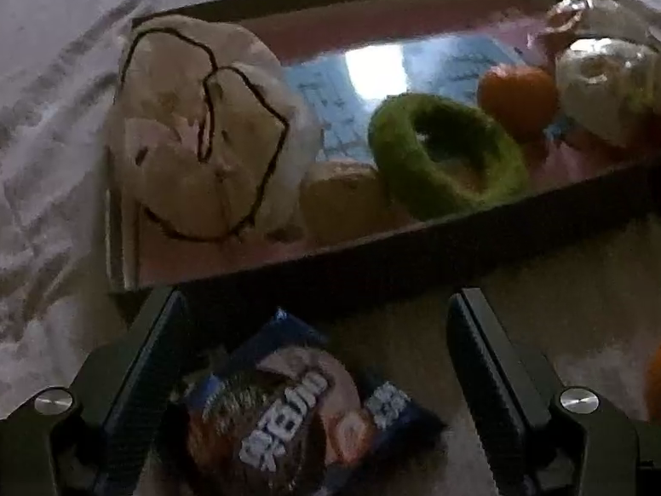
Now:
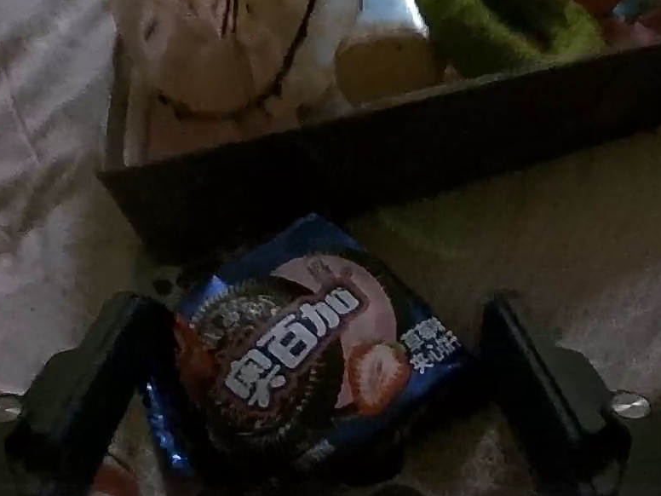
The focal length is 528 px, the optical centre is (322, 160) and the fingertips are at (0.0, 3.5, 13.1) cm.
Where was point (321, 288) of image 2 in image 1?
[297, 373]
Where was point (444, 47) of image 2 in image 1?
[391, 183]
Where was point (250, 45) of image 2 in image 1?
[227, 176]
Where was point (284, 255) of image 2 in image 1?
[264, 349]
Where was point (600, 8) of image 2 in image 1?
[532, 131]
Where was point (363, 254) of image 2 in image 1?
[326, 343]
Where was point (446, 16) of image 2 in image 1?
[393, 161]
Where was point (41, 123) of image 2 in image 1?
[34, 217]
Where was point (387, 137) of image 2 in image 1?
[342, 269]
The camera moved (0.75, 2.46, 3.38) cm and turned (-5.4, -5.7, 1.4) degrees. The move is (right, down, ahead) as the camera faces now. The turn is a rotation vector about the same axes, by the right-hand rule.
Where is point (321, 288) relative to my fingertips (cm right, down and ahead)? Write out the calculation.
Match in image 1: (297, 373)
Lens distortion: too large to triangulate
Depth ≈ 11.0 cm
Right of the camera = (x - centre x) · depth / focal length = (321 - 322) · 11.0 / 528 = 0.0 cm
Down from the camera = (y - centre y) · depth / focal length = (288 - 160) · 11.0 / 528 = 2.7 cm
From the fingertips = (right, down, depth) - fingertips = (0.0, 2.7, 11.0) - (0.0, 3.5, 13.1) = (0.0, -0.8, -2.1) cm
Between the fingers? maybe
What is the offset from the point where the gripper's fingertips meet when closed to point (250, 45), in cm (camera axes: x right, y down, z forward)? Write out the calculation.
Match in image 1: (227, 176)
Lens distortion: small
Corrected for the turn = (227, 176) rotated by (5.4, 5.7, -1.4) degrees = (280, 128)
Disparity in y = 128 - 45 = 83 px
Pixels from centre = 128 - 160 = -32 px
Depth = (focal length · move down - pixels from centre · move ahead) / disparity = (528 · 2.46 - (-32) · 3.38) / 83 = (1298.88 - (-108.16)) / 83 = 1407.04 / 83 = 17.0 cm
Right of the camera = (x - centre x) · depth / focal length = (250 - 322) · 17.0 / 528 = -2.3 cm
Down from the camera = (y - centre y) · depth / focal length = (45 - 160) · 17.0 / 528 = -3.7 cm
From the fingertips = (right, down, depth) - fingertips = (-2.3, -3.7, 17.0) - (0.0, 3.5, 13.1) = (-2.3, -7.2, 3.9) cm
Between the fingers? no
